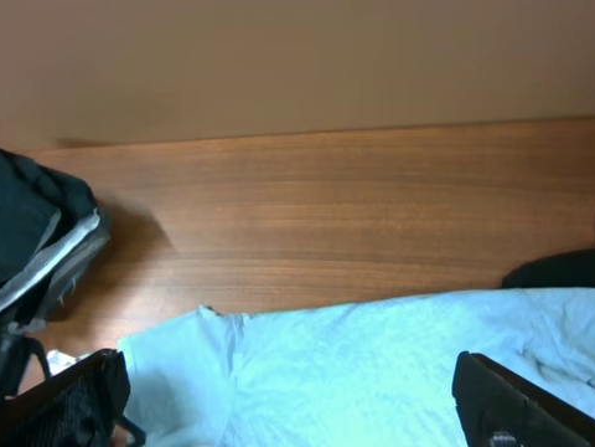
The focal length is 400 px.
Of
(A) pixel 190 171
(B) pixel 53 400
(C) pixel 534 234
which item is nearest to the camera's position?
(B) pixel 53 400

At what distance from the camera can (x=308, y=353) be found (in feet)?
1.720

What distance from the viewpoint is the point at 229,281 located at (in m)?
0.594

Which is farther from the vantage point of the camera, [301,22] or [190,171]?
[190,171]

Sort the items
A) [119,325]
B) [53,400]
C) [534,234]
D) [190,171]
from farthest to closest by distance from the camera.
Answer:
[190,171] → [119,325] → [534,234] → [53,400]

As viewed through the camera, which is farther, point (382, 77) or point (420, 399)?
point (382, 77)

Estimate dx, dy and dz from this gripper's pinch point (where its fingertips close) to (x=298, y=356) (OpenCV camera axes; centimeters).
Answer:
(0.3, 13.9, 43.0)

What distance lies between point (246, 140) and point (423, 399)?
487 mm

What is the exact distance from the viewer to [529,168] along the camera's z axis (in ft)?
1.910

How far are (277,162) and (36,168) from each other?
14.40 inches

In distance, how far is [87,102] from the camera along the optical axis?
0.672 meters

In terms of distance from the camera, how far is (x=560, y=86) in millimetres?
553

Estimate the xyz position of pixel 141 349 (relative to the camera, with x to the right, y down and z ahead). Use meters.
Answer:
(-0.222, 0.180, 0.568)

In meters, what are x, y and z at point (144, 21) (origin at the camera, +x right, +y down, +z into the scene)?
(-0.200, -0.263, 0.516)

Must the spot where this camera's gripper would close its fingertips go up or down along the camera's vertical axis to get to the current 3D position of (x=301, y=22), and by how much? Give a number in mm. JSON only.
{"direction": "up", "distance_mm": 285}

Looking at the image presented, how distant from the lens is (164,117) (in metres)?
0.690

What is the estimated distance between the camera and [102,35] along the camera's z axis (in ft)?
1.782

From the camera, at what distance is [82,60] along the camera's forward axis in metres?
0.586

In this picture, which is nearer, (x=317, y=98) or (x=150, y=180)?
(x=317, y=98)

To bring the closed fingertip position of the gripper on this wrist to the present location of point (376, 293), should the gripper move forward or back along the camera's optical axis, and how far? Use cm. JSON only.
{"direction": "forward", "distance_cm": 44.9}

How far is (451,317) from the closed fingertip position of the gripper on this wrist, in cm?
46.6

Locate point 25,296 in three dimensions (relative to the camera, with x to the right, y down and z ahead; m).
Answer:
(-0.377, 0.101, 0.546)

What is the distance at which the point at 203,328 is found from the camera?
0.566m

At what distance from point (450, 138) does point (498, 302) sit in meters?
0.263

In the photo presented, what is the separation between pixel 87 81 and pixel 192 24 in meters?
0.229

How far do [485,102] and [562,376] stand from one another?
0.377 m

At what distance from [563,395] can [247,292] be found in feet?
1.305
